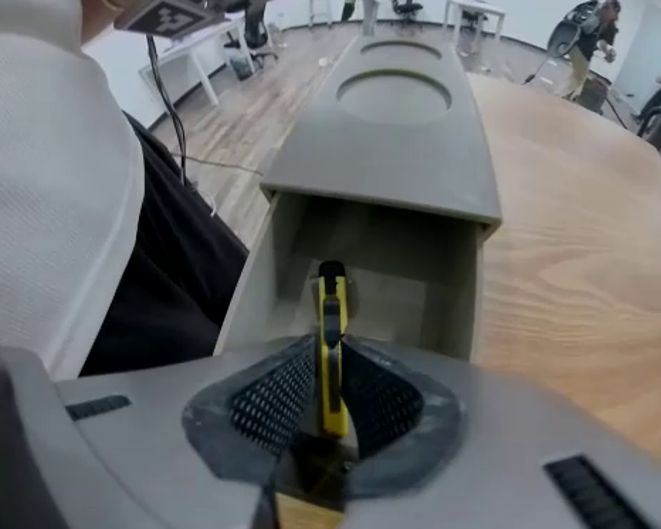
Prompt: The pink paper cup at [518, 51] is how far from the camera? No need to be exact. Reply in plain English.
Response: I can't see the pink paper cup here.

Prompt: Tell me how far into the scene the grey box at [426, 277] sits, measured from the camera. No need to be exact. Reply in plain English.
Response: The depth is 14 cm.

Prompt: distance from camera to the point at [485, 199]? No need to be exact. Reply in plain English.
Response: Approximately 8 cm.

